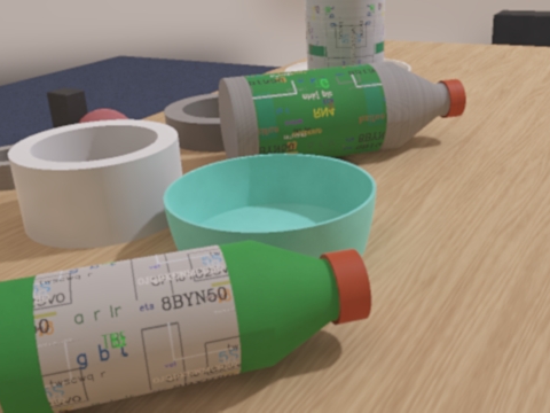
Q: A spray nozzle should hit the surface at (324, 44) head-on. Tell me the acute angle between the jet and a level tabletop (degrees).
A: 0
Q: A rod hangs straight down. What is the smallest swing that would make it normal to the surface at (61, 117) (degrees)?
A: 90
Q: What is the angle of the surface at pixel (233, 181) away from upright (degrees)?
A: 8
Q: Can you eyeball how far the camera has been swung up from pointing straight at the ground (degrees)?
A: 67
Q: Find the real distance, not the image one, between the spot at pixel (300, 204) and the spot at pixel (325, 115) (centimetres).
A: 8.3
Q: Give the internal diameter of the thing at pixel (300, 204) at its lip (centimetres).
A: 11.2
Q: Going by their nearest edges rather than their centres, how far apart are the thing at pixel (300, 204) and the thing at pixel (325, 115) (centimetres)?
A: 4.5
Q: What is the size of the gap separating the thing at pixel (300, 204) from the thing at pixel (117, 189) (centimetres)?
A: 1.4
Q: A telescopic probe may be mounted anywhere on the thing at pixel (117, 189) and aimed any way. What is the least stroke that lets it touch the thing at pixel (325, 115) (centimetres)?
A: 4.4
